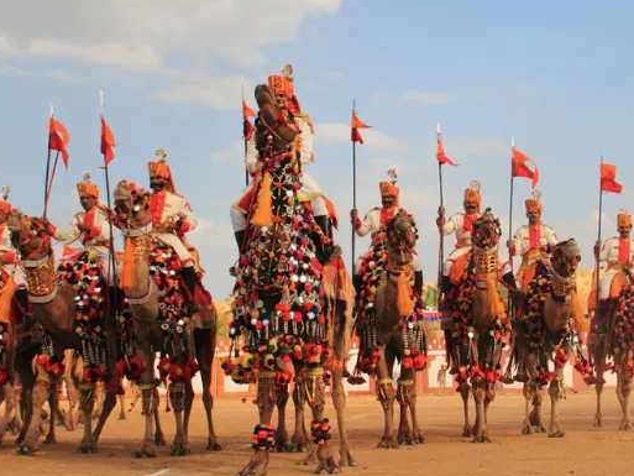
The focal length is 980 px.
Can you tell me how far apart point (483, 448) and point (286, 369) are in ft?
13.5

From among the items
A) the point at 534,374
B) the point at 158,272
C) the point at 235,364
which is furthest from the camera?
the point at 534,374

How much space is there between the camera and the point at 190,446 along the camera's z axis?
550 inches

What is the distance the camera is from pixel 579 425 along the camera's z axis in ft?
57.6

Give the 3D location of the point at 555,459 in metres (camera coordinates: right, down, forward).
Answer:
(2.76, 2.57, 11.25)

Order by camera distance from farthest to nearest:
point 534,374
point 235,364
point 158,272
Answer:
point 534,374 > point 158,272 > point 235,364

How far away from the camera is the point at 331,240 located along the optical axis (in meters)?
10.8

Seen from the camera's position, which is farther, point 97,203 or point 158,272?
point 97,203

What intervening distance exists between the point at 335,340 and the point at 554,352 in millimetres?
4737

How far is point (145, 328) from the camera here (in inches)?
481

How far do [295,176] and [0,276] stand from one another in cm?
634

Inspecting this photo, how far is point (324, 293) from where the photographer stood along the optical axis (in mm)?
10651

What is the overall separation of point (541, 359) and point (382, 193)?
3.61m

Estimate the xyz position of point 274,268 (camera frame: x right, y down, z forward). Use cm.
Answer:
(-43, 32, 1014)

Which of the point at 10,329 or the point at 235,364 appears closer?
the point at 235,364

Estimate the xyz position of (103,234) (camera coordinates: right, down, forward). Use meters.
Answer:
(-3.08, -0.05, 14.50)

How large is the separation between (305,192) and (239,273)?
112 cm

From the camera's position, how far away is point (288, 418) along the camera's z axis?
75.7 feet

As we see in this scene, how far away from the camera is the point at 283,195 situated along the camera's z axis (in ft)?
33.7

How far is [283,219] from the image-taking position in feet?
33.4

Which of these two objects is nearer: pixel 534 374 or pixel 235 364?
pixel 235 364

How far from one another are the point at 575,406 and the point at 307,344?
1872 centimetres

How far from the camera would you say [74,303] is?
1295cm
